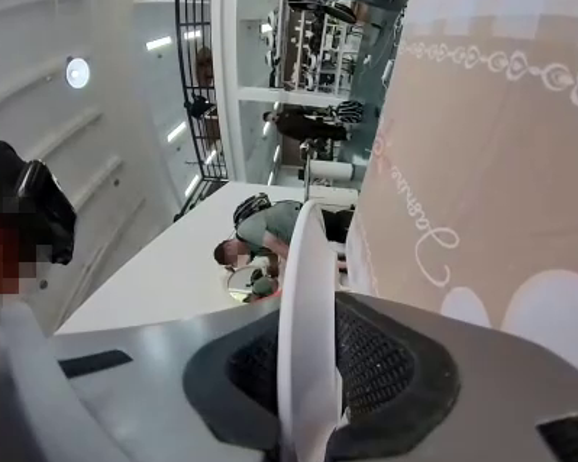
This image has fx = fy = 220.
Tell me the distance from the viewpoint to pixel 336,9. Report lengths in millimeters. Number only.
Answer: 1576
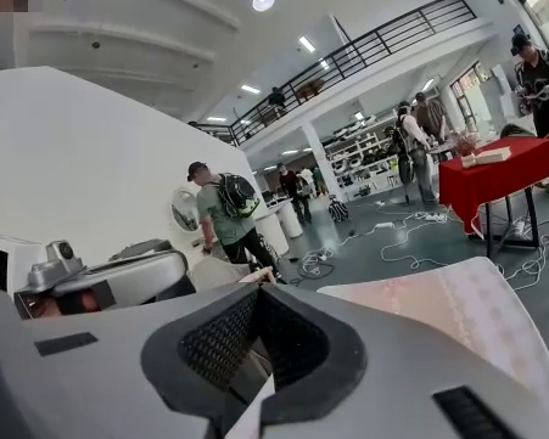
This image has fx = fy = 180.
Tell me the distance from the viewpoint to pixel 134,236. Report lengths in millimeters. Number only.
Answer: 1714
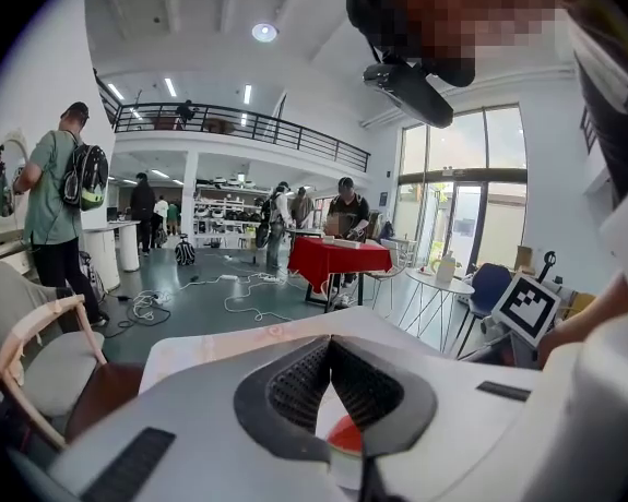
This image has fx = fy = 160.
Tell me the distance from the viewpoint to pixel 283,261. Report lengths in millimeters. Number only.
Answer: 3397
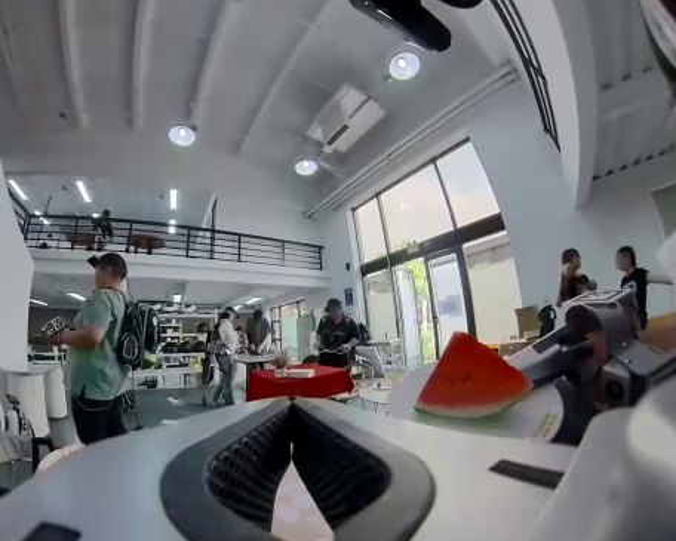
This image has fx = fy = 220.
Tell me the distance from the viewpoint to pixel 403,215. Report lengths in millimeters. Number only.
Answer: 5222
